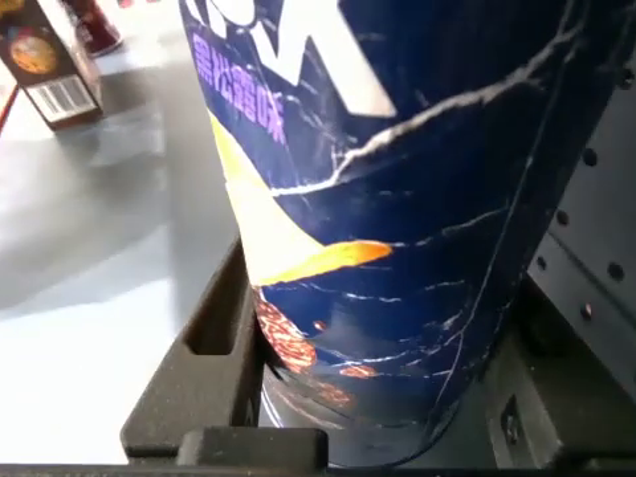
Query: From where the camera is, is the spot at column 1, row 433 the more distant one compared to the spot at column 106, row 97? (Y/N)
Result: N.
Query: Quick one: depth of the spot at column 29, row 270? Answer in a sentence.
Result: Along the camera's viewing axis, the spot at column 29, row 270 is 0.264m out.
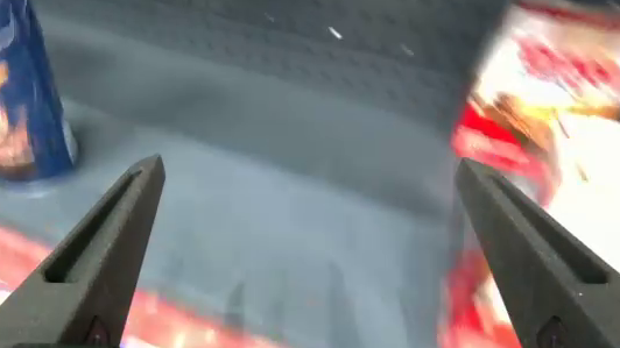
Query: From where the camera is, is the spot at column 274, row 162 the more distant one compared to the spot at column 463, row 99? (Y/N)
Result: N.
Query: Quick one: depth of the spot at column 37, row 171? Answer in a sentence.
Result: Along the camera's viewing axis, the spot at column 37, row 171 is 0.273m out.
